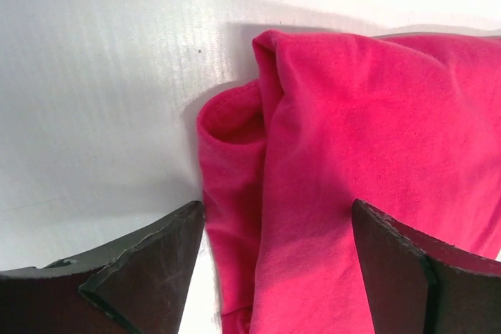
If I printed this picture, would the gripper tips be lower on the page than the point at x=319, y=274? No.
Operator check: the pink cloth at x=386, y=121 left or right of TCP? Right.
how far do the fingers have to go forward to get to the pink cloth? 1.4 in.
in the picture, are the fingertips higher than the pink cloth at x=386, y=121 No.
